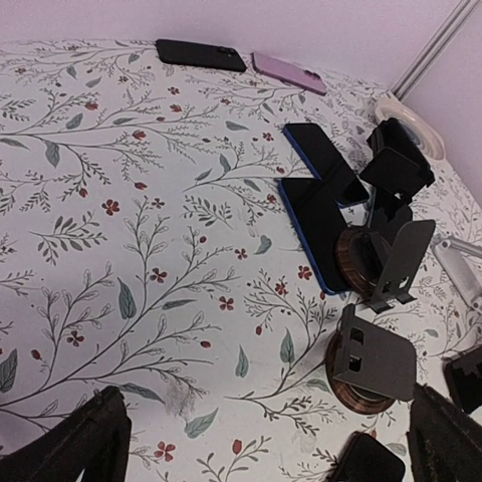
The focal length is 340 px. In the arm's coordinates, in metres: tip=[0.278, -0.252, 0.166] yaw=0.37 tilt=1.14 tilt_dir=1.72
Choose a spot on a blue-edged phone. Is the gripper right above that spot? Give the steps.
Blue-edged phone: pixel (317, 220)
Where the gripper would land: (171, 432)
Gap right in the picture ≈ 0.131 m
Gap up in the picture ≈ 0.226 m
Picture right, in the arm's axes = (cos(yaw), sin(yaw)) = (cos(0.37), sin(0.37)) = (0.932, 0.362)
Picture up, in the arm's axes = (-sin(yaw), cos(yaw)) = (-0.362, 0.932)
Move = gap right * picture right + gap up * picture up = 0.131 * (0.932, 0.362) + 0.226 * (-0.362, 0.932) = (0.040, 0.258) m
Target = tip + move = (0.278, -0.252) + (0.040, 0.258) = (0.318, 0.006) m
Length of the move = sqrt(0.040^2 + 0.258^2) = 0.261 m
Lined up (within 0.02 m)? 0.261 >= 0.02, so no
